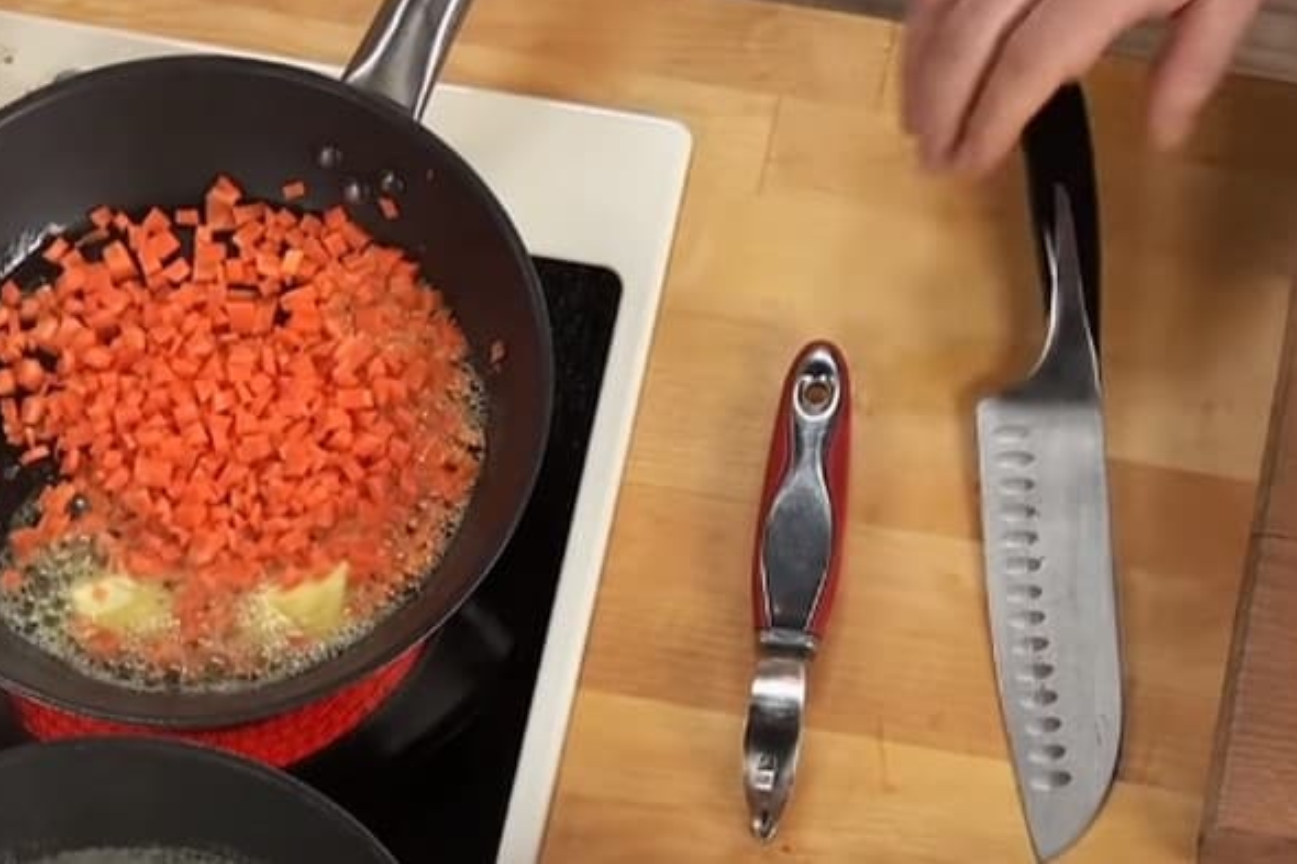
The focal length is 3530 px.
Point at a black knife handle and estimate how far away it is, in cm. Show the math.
Pixel: (1078, 183)
Endpoints: (1058, 89), (1093, 346)
Apparent size = √((1093 − 1058)² + (346 − 89)²) = 259 px
True size ≈ 9.7 cm
Distance = focal length × true size / apparent size = 3530 × 9.7 / 259 = 132.2 cm
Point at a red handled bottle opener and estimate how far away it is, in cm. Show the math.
Pixel: (796, 570)
Endpoints: (761, 838), (823, 341)
Apparent size = √((823 − 761)² + (838 − 341)²) = 501 px
True size ≈ 17.9 cm
Distance = focal length × true size / apparent size = 3530 × 17.9 / 501 = 126.1 cm
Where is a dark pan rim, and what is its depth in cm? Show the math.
Pixel: (212, 700)
Endpoints: (1, 113), (324, 693)
Apparent size = √((324 − 1)² + (693 − 113)²) = 664 px
True size ≈ 22.5 cm
Distance = focal length × true size / apparent size = 3530 × 22.5 / 664 = 119.6 cm
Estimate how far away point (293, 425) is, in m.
1.286
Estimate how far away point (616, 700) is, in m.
1.274
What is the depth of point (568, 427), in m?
1.322
